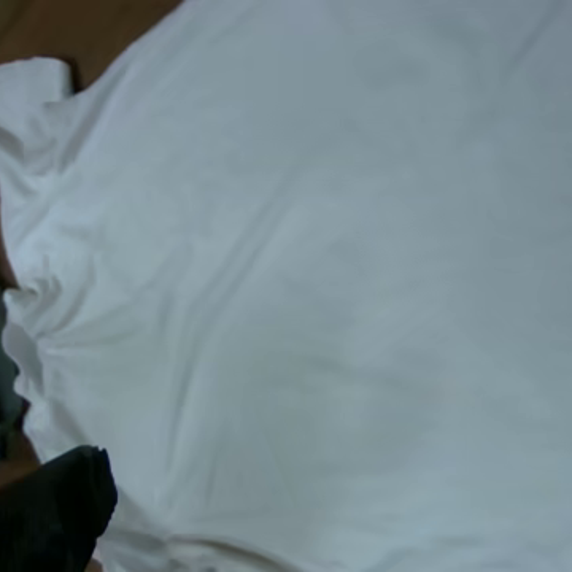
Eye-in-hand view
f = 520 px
Relative to the gripper, is the white cloth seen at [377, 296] on the left?
nope
The white cloth — how far ahead of the fingertips along the approach axis in centimetres? Reply in plain English.
24.3 centimetres in the pointing direction.
